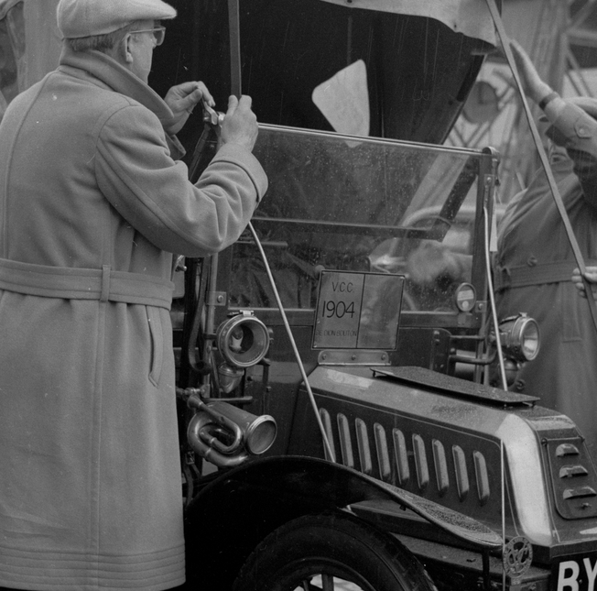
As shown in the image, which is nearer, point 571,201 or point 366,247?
point 366,247

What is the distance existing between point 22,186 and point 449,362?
174 centimetres

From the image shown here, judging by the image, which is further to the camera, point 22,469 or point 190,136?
point 190,136

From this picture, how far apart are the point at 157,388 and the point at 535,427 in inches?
40.4

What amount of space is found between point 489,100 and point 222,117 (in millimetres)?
5527

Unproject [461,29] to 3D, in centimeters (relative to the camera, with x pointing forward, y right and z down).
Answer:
(442, 58, -95)

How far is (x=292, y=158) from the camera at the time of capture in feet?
13.2

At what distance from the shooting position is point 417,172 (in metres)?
4.36

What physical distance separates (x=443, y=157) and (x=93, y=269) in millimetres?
1709

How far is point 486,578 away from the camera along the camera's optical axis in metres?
3.06

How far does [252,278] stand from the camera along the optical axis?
392 cm

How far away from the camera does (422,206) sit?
4.39 metres

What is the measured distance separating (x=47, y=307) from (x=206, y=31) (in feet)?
6.82

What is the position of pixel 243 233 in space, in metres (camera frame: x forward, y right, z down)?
(3.88, -0.17, -0.19)

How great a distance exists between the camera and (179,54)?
16.2 ft

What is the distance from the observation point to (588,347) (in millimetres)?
4880

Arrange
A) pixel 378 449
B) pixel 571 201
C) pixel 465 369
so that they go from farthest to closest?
pixel 571 201 → pixel 465 369 → pixel 378 449

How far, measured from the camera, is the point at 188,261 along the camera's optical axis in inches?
149

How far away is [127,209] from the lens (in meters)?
3.07

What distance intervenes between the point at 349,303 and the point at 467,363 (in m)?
0.50

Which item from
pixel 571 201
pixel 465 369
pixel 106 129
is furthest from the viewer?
pixel 571 201

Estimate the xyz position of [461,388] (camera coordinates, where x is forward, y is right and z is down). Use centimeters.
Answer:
(365, 47, 27)

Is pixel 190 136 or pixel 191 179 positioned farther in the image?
pixel 190 136
